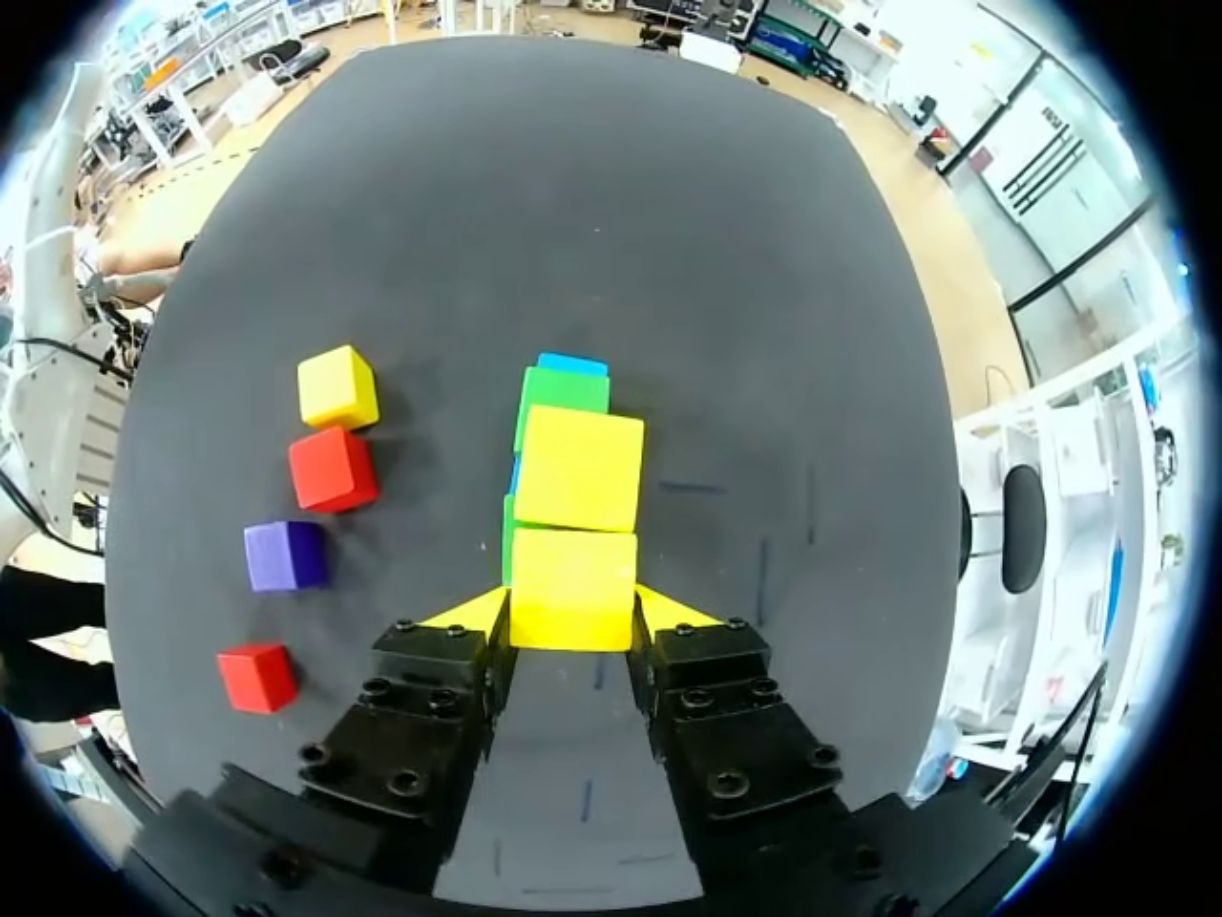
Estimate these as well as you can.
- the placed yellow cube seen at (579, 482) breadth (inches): 1
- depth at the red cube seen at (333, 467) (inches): 6
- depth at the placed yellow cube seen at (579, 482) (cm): 10
